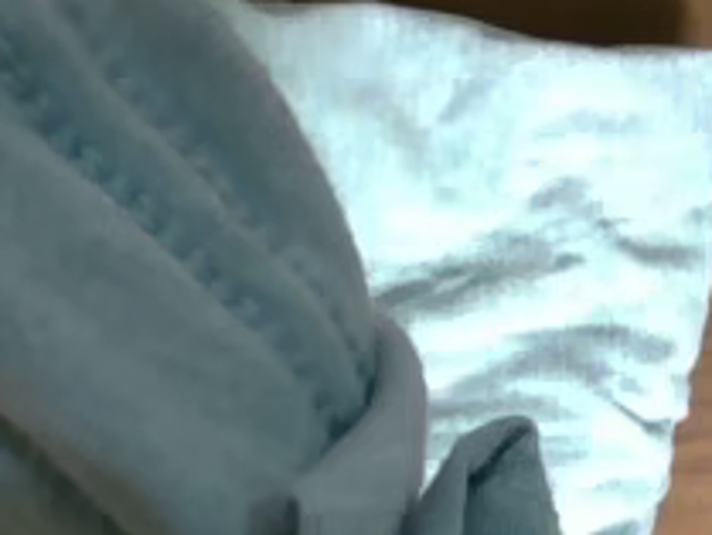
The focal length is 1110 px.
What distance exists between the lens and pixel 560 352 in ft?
0.861

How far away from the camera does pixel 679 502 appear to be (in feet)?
1.031

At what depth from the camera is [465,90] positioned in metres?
0.242

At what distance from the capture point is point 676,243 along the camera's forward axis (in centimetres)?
26.1

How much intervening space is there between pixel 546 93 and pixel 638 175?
3.0 centimetres

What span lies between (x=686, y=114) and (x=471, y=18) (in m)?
0.053

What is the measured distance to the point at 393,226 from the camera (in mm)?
245

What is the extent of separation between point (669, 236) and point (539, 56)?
0.053 m

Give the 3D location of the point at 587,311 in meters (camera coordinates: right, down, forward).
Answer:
(0.053, 0.010, 0.261)

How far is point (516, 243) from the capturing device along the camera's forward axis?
0.253 metres

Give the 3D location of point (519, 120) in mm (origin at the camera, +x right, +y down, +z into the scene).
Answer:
(35, -32, 246)

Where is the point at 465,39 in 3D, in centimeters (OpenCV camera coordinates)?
(2.3, -4.9, 24.0)

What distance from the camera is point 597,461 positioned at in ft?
0.874

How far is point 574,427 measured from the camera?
0.264 m

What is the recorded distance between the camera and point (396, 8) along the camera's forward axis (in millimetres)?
240
